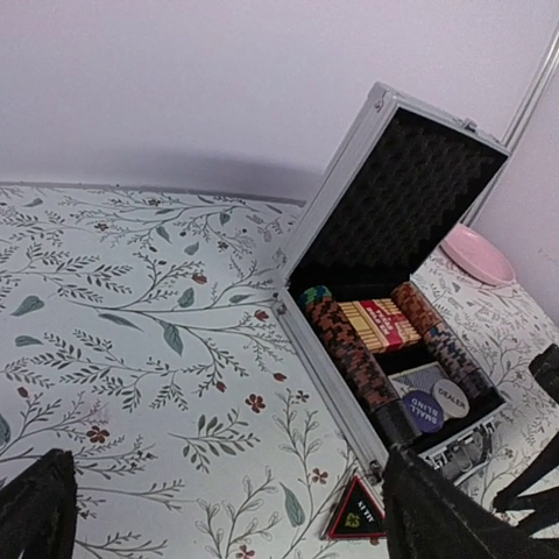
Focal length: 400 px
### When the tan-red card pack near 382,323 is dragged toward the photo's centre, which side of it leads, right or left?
Left

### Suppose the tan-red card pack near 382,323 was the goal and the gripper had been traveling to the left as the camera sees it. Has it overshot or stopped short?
Overshot

